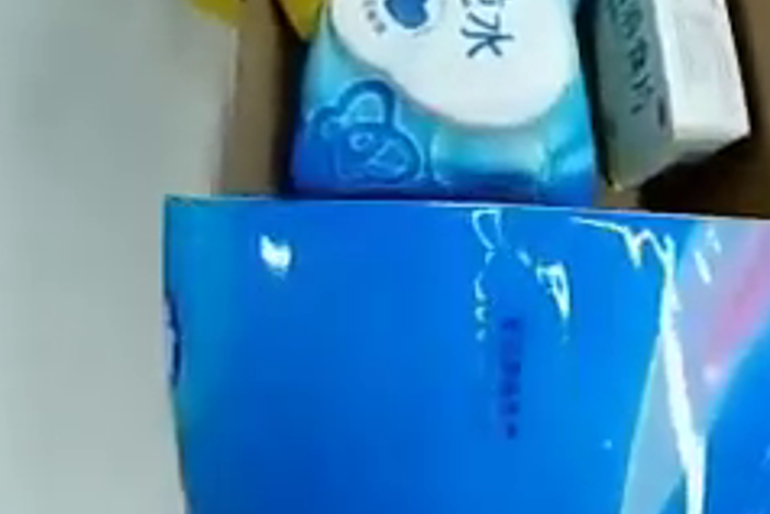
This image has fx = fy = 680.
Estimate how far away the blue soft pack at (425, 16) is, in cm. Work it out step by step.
Real span ≈ 7.4 cm
Endpoints: (327, 13), (573, 23)
Span in pixels = √((573 − 327)² + (23 − 13)²) = 246 px
Distance from the camera = focal length × real span ÷ span in pixels = 680 × 7.4 ÷ 246 = 20.5 cm
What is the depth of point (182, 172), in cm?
23.6
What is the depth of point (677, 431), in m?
0.080
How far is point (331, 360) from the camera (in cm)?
8.2
